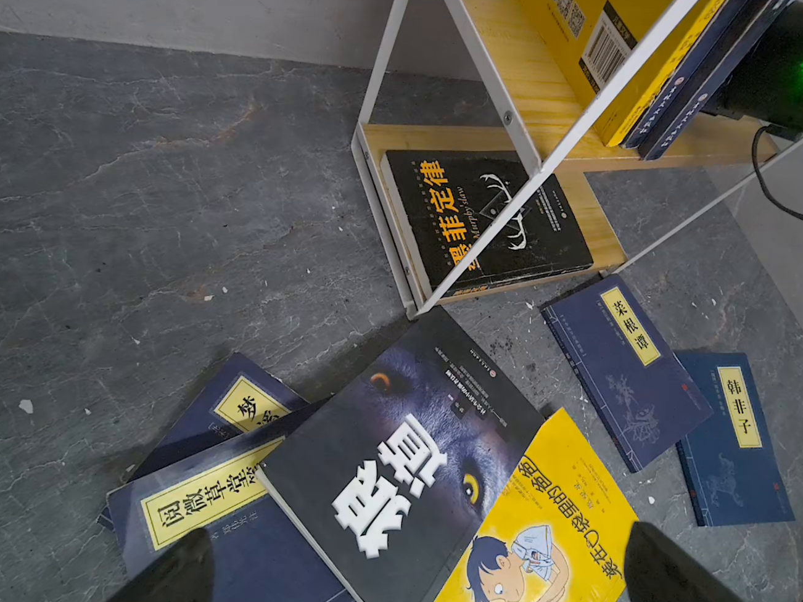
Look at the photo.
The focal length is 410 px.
Prompt: A robot computes the horizontal offset from the yellow cartoon book at (531, 592) to the black wolf-cover book at (387, 479) in image pixels, with x increasing rightward. Is that offset positive or negative?
[a] positive
[b] negative
Response: b

Prompt: If you sort the black wolf-cover book at (387, 479) and the yellow cartoon book at (531, 592) by negative x ascending, which is at index 0, the black wolf-cover book at (387, 479) or the yellow cartoon book at (531, 592)?
[a] the yellow cartoon book
[b] the black wolf-cover book
Response: a

